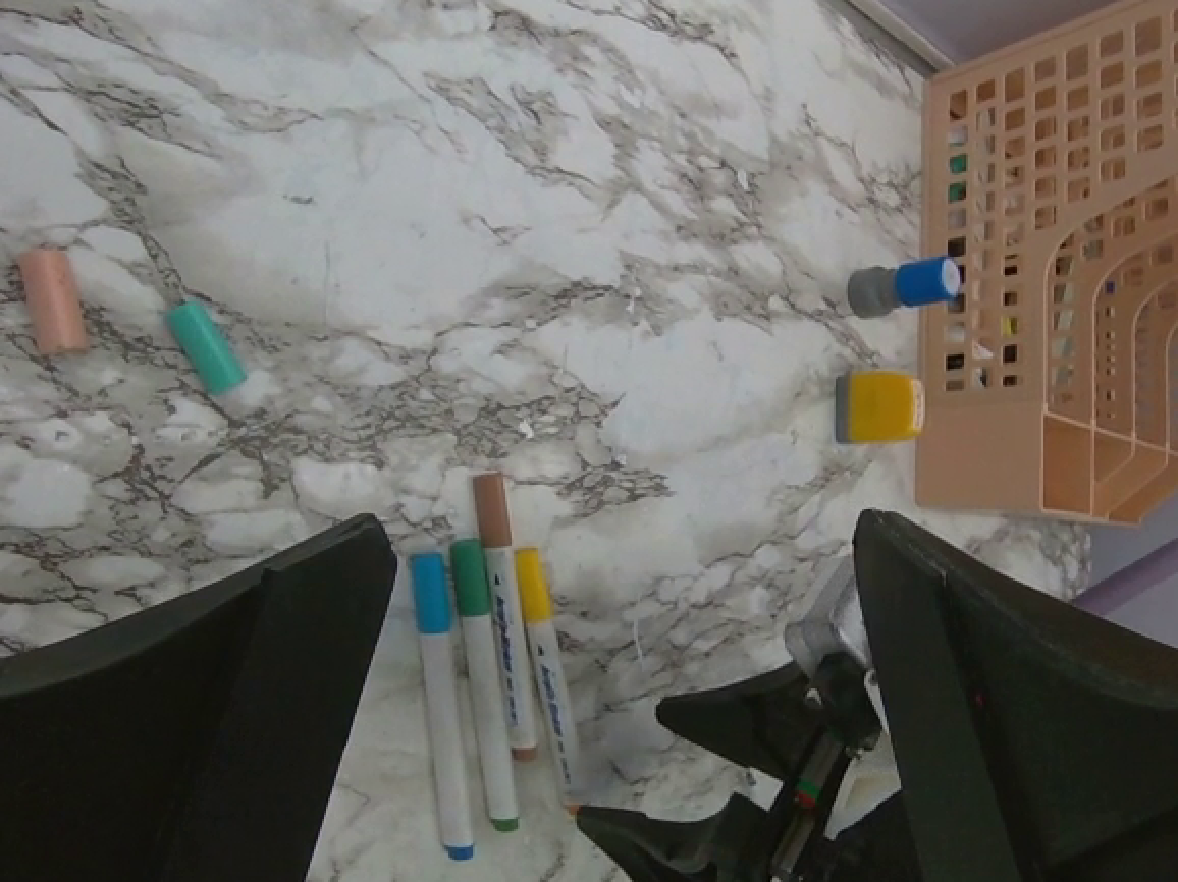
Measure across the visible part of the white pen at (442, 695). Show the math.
Real size ≈ 12.2 cm
Opposite edges: (427, 554), (460, 859)
Apparent size = √((460 − 427)² + (859 − 554)²) = 307 px
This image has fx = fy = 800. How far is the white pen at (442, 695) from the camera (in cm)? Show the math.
Depth = focal length × real size ÷ apparent size = 800 × 12.2 ÷ 307 = 31.8 cm
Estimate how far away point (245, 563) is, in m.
0.275
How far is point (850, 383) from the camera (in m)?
0.496
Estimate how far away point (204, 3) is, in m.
0.273
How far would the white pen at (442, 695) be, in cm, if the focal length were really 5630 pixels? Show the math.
Depth = focal length × real size ÷ apparent size = 5630 × 12.2 ÷ 307 = 223.7 cm
